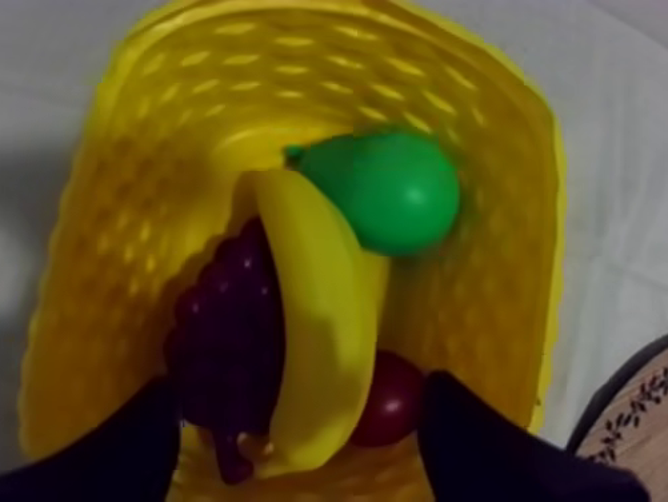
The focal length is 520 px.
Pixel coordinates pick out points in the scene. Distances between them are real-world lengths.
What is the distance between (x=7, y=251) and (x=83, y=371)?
136 millimetres

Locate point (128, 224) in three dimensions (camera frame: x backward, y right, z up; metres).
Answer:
(-0.220, -0.092, 0.012)

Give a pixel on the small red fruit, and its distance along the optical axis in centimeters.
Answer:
[391,402], 24.4 centimeters

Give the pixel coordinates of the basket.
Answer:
(483, 162)

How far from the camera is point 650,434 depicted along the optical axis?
29.9cm

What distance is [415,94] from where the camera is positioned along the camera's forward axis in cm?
26.2

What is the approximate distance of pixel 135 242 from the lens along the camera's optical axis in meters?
0.230

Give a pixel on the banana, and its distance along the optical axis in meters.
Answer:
[315,309], 0.217 meters

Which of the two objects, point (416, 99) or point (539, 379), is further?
point (416, 99)

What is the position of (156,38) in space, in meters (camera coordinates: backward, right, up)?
(-0.193, -0.073, 0.090)

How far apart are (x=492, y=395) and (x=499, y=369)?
0.012 m

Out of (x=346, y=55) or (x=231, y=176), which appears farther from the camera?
(x=231, y=176)

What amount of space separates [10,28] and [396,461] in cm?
37.7

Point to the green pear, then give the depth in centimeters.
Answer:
[395, 188], 24.6 centimeters

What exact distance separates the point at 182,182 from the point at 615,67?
347 mm

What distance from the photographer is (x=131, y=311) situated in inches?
9.04

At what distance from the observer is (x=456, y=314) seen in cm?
25.8

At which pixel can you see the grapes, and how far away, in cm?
(228,334), 22.7 cm

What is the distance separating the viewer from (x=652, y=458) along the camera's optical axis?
297 millimetres

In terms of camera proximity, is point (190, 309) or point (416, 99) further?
point (416, 99)

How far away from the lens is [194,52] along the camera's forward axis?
0.219 m

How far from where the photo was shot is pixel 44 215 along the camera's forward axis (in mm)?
275
